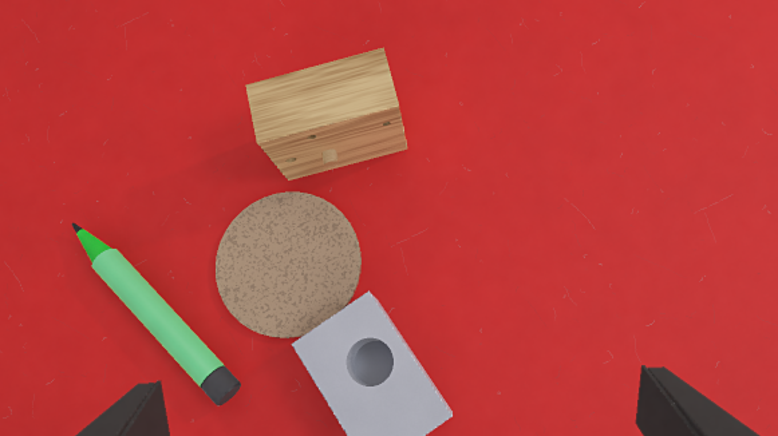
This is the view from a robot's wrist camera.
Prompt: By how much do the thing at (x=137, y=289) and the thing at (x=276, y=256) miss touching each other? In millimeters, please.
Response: 22

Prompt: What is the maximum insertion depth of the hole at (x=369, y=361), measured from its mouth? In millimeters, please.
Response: 25

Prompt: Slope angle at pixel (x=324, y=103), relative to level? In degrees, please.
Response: 0

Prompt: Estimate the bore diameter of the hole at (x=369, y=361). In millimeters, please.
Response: 24

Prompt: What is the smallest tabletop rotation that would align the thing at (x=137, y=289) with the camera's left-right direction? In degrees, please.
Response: 44

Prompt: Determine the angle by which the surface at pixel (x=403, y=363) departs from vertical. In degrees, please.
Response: 90

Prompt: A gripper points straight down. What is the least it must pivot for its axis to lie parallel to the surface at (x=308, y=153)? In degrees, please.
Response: 0

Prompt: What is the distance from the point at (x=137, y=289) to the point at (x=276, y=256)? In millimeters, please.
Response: 81

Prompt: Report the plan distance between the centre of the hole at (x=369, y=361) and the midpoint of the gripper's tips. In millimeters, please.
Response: 34

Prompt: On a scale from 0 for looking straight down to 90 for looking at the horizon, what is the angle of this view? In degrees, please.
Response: 16

